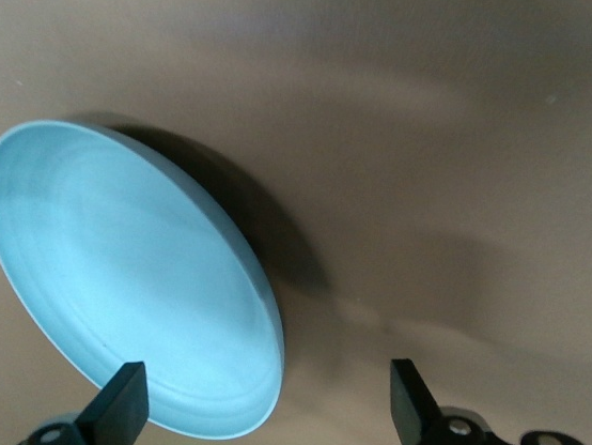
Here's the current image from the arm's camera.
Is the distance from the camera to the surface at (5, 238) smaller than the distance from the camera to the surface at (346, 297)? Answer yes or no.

no

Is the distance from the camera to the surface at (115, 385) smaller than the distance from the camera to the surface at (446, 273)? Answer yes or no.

yes

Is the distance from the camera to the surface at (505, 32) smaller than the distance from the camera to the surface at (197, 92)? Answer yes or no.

yes

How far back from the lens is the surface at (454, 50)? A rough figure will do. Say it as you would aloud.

twelve centimetres

